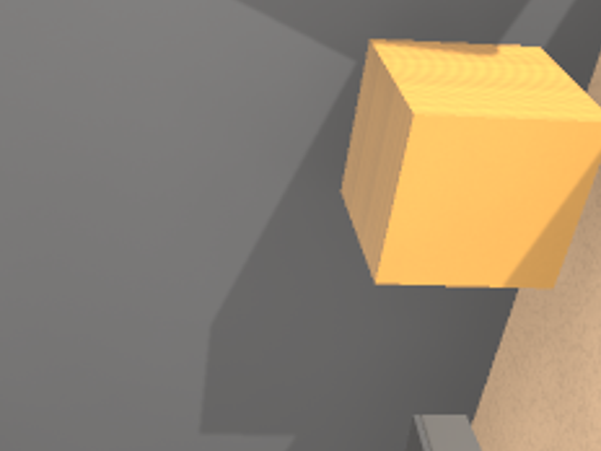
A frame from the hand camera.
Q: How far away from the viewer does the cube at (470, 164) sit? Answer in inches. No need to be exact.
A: Close to 6 in.
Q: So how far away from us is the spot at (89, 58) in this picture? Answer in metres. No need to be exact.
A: Estimated at 0.16 m.
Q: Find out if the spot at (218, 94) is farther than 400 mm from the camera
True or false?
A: False
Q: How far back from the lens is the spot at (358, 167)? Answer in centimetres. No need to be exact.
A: About 17 cm from the camera.
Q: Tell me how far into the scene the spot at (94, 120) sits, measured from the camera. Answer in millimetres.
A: 169 mm from the camera.
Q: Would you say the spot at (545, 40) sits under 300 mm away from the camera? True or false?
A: True
